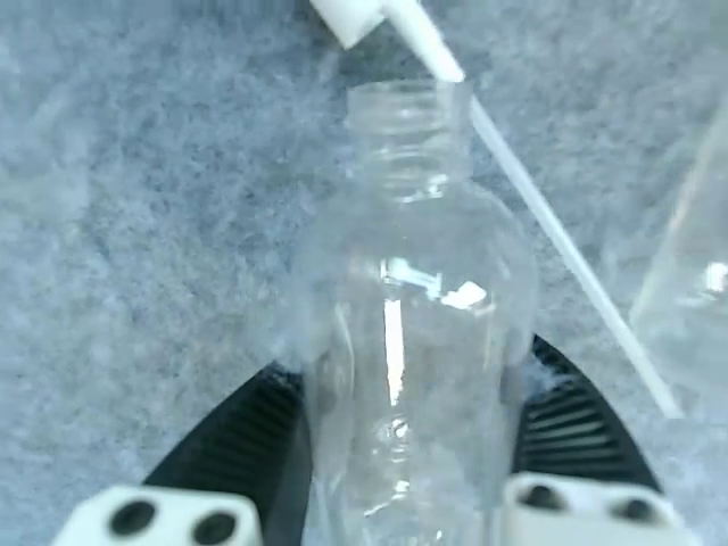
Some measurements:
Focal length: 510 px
**Question:** depth from camera for the spot at pixel (187, 71)
I need it in mm. Don't use digits.
**Answer:** one hundred nine millimetres

**Question:** depth from camera for the spot at pixel (447, 218)
I need it in mm. Don't use digits.
**Answer:** one hundred twenty-six millimetres

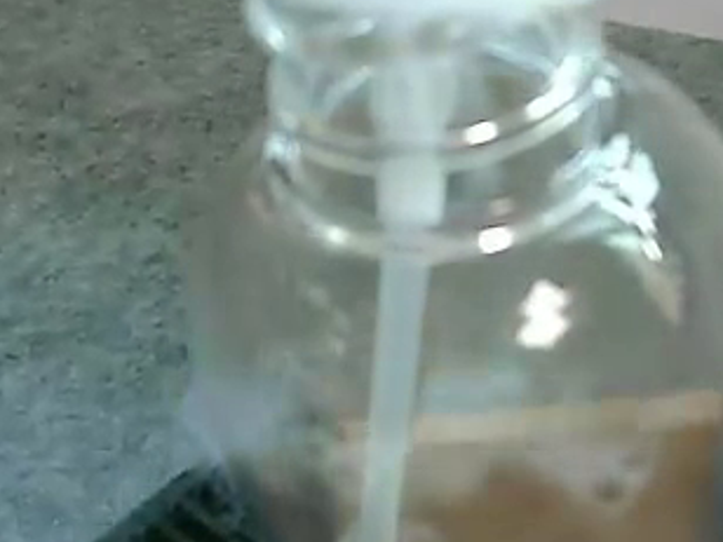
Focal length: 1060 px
**Question:** depth from camera for the spot at pixel (71, 228)
I need it in mm. Don't use digits.
**Answer:** two hundred forty-six millimetres

**Question:** depth from camera for the spot at pixel (80, 402)
I need it in mm. Don't use digits.
**Answer:** two hundred seven millimetres

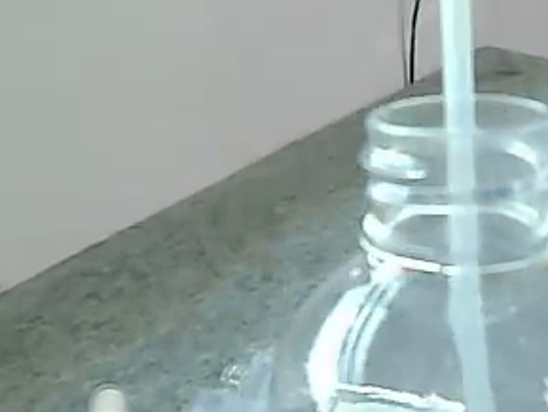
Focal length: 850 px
**Question:** depth from camera for the spot at pixel (158, 73)
I need it in mm. Don't use digits.
**Answer:** five hundred sixty-two millimetres

**Question:** depth from camera for the spot at pixel (25, 348)
I need it in mm. Don't use digits.
**Answer:** four hundred forty-nine millimetres

